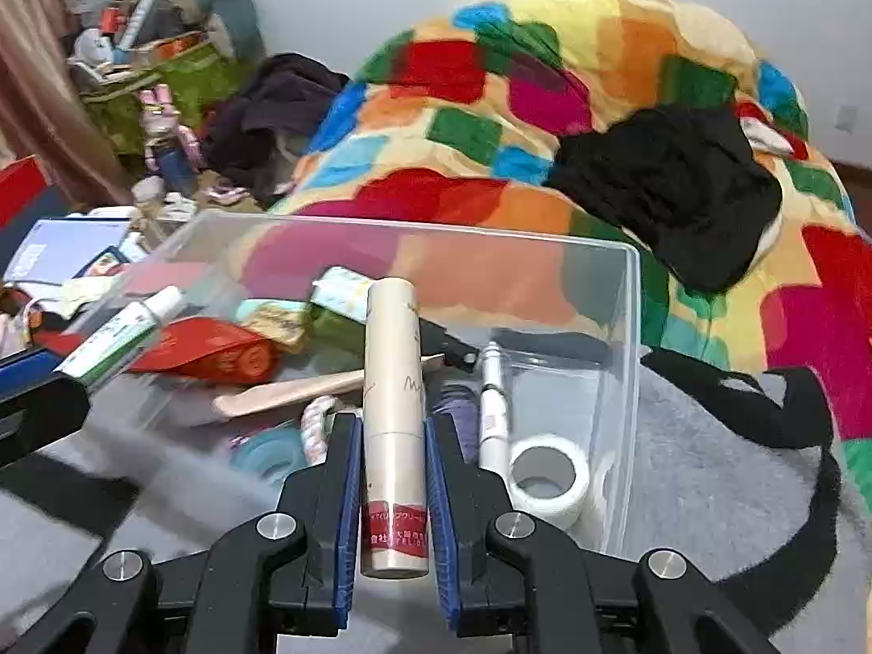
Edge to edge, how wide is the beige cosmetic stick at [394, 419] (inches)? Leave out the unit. 0.6
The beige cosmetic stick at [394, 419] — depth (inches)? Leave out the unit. 4.5
